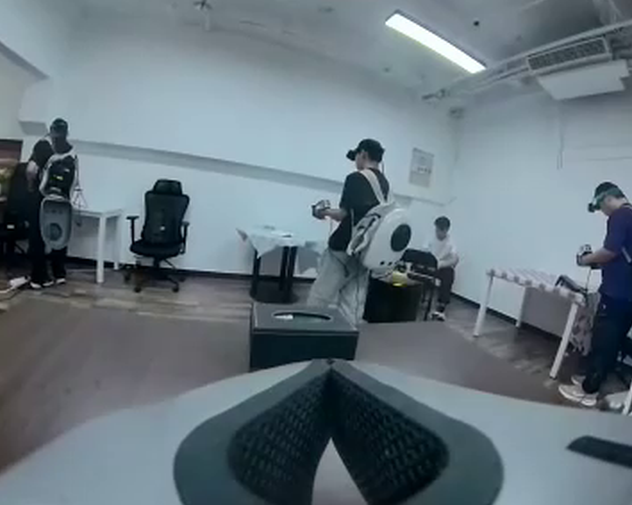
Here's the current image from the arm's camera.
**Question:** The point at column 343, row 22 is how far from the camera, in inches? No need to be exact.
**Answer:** It's about 104 inches away.

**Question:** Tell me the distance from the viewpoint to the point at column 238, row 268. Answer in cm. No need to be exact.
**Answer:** 360 centimeters or so.

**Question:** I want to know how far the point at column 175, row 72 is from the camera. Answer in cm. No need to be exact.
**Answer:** The depth is 279 centimeters.

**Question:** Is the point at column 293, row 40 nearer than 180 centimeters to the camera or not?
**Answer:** No

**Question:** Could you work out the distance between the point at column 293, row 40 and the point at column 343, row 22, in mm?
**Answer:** My estimate is 732 millimeters.

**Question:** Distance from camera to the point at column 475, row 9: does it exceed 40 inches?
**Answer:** Yes

